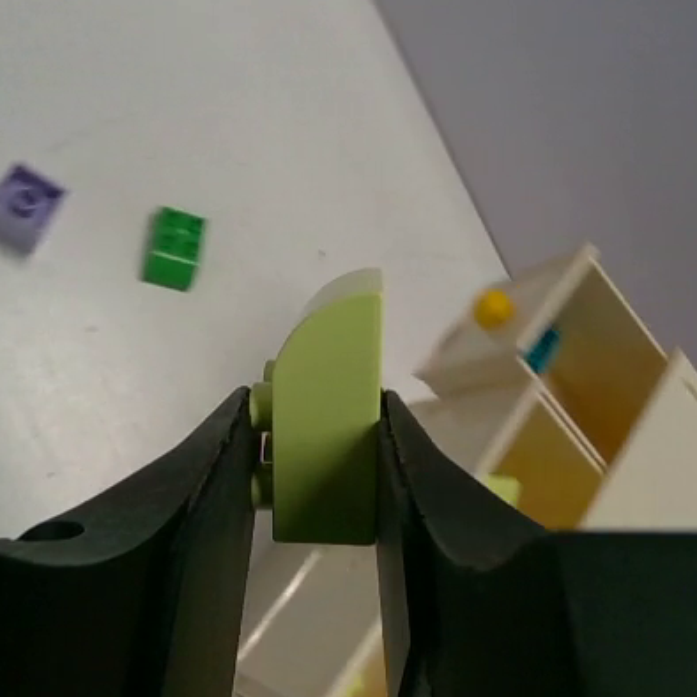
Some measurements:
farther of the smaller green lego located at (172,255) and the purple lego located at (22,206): the smaller green lego
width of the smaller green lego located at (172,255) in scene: 3.3 centimeters
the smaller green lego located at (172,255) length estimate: 4.9 centimeters
